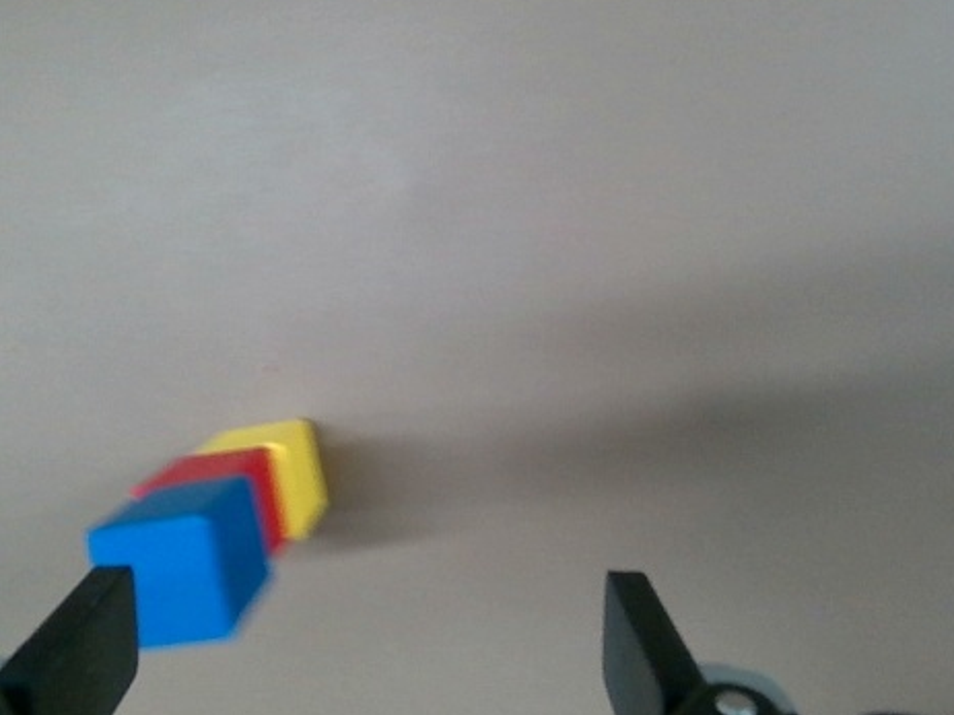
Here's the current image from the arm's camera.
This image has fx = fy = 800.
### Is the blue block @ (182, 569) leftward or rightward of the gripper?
Left for the blue block @ (182, 569).

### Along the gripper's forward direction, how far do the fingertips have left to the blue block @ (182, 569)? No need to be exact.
4 inches ahead.

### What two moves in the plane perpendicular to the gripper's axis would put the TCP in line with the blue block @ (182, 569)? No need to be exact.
Move the gripper 3 inches to the left and 2 inches down.

